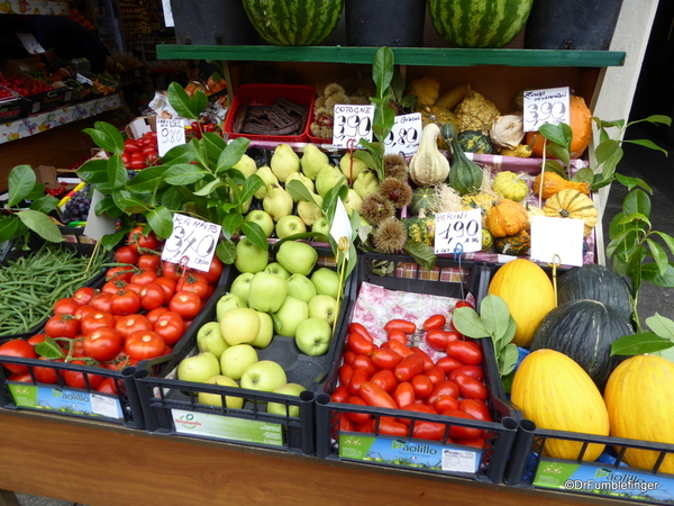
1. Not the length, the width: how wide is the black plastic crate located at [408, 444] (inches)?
12.4in
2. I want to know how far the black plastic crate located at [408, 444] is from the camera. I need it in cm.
90.7cm
